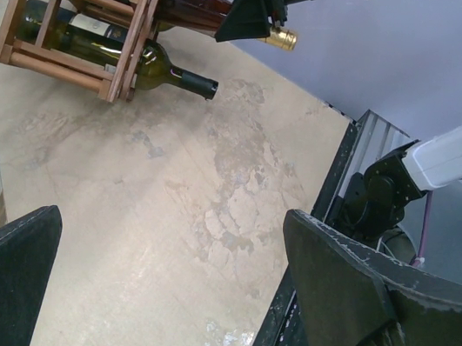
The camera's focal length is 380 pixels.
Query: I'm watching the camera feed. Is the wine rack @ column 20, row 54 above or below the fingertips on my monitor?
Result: above
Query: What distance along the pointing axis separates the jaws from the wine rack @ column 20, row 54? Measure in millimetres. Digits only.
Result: 255
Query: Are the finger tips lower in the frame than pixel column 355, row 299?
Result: no
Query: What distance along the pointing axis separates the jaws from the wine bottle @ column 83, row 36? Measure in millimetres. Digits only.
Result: 336
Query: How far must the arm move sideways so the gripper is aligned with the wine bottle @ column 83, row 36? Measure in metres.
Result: left: 0.124
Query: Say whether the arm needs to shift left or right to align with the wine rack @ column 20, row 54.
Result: left
